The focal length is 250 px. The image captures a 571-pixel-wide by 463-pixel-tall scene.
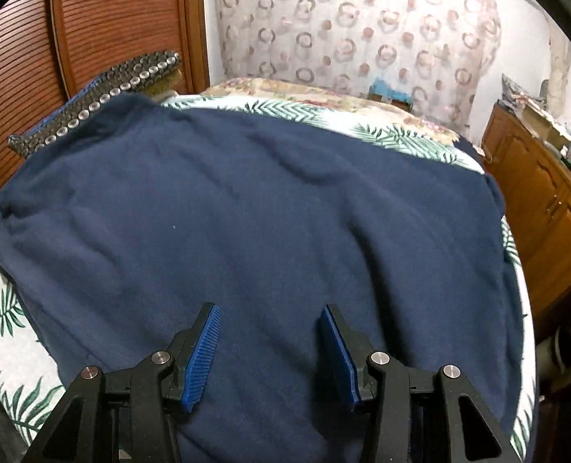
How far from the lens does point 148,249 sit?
14.0 centimetres

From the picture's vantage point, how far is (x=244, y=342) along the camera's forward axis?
4.32 inches

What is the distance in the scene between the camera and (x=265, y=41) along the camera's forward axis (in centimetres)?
167.9

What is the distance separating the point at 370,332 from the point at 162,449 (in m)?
0.105

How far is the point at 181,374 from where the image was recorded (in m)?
0.066

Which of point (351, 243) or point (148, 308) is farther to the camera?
point (351, 243)

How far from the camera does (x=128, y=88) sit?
288 millimetres

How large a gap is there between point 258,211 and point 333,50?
206.2cm

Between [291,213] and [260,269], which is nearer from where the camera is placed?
[260,269]

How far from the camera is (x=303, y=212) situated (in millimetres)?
161

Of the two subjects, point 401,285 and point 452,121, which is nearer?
point 401,285

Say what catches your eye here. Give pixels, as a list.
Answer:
- garment (251, 213)

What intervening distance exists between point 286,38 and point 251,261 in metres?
2.185

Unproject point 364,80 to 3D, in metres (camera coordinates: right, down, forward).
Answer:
(0.642, -1.222, 1.694)

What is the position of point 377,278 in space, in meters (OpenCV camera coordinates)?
(0.050, 0.025, 0.129)

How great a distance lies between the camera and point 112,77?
0.297 m

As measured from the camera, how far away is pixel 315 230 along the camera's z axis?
15.2cm

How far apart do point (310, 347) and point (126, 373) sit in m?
0.079
